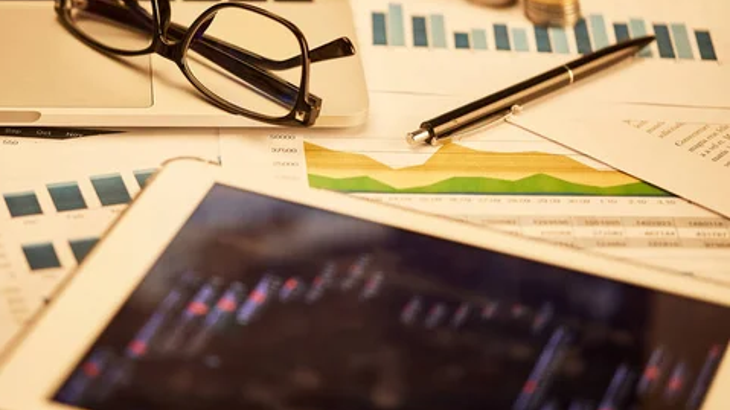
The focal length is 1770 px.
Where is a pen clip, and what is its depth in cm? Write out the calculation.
Location: (488, 122)
Edges: (445, 140), (521, 107)
Span in the image = sqrt((521 - 445)**2 + (140 - 107)**2) = 83 px
Real span ~ 3.9 cm
Distance from the camera = focal length * real span / span in the image = 1770 * 3.9 / 83 = 83.2 cm
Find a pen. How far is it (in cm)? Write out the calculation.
Location: (520, 95)
Edges: (407, 140), (651, 37)
Span in the image = sqrt((651 - 407)**2 + (140 - 37)**2) = 265 px
Real span ~ 12.3 cm
Distance from the camera = focal length * real span / span in the image = 1770 * 12.3 / 265 = 82.2 cm
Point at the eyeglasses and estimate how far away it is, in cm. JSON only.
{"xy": [201, 49], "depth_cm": 82.5}
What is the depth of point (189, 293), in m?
0.690
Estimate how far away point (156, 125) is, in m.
0.800
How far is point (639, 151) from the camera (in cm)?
80.5
